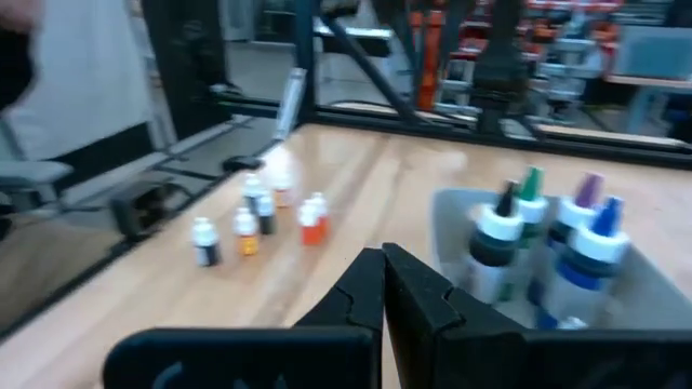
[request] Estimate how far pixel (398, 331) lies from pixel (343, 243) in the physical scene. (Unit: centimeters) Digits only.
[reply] 28.6
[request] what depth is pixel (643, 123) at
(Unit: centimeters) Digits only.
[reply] 208.4
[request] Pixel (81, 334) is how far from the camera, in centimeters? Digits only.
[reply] 26.0
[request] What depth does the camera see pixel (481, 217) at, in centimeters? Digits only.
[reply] 25.3
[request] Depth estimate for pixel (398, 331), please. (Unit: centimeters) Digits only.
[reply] 8.4
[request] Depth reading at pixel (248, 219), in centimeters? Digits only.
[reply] 33.4
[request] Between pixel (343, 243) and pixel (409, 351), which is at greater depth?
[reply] pixel (343, 243)
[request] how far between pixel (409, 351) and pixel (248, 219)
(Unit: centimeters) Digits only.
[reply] 28.0
